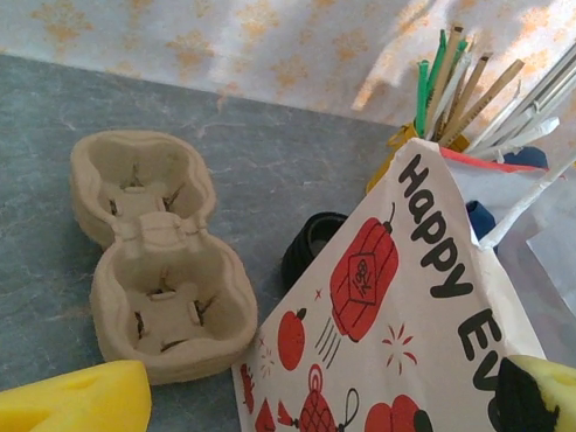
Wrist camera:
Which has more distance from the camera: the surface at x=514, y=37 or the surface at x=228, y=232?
surface at x=514, y=37
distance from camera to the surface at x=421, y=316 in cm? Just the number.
18.1
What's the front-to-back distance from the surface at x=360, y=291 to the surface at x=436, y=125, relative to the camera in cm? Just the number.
33.4
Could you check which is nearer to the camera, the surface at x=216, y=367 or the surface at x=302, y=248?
surface at x=216, y=367
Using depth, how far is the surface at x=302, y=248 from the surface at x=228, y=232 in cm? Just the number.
9.0
